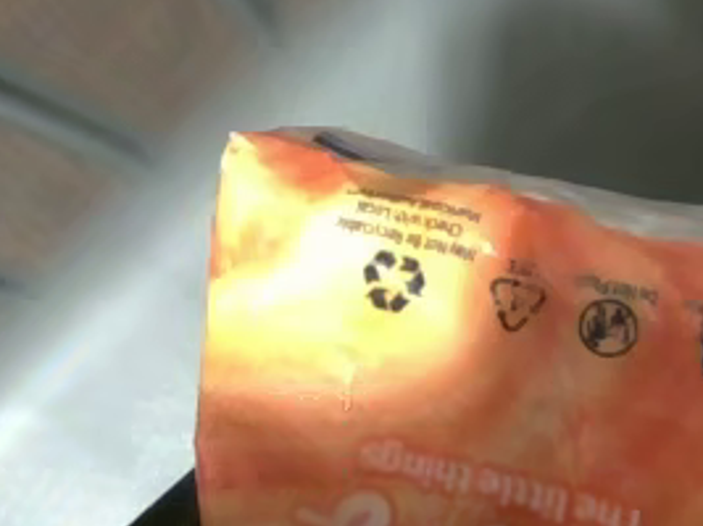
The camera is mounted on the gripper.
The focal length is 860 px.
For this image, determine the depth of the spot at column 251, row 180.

The spot at column 251, row 180 sits about 2.8 inches away.

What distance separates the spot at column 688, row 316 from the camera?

The spot at column 688, row 316 sits about 2.4 inches away.

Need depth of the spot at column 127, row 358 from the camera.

Looks like 7.1 inches.

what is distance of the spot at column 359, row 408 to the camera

Maybe 2.7 inches.

